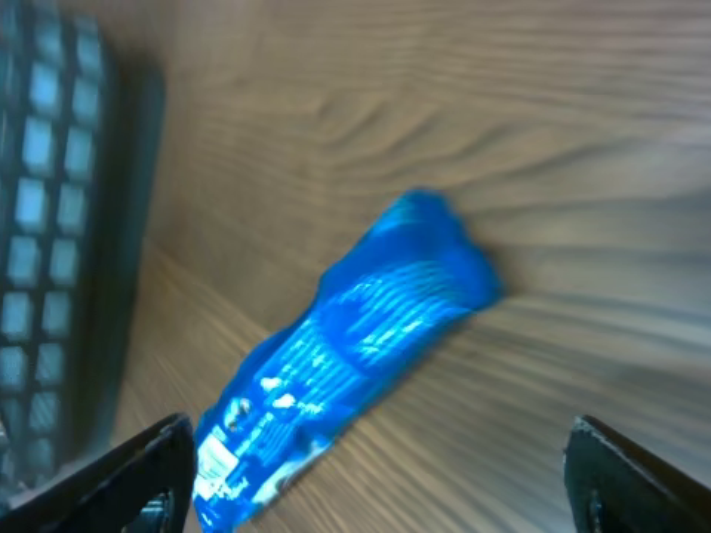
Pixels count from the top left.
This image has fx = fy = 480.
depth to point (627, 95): 13.3 centimeters
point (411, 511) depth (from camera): 17.9 centimeters
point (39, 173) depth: 30.2 centimeters
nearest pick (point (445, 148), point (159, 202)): point (445, 148)
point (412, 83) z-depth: 18.9 centimeters
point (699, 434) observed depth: 11.7 centimeters
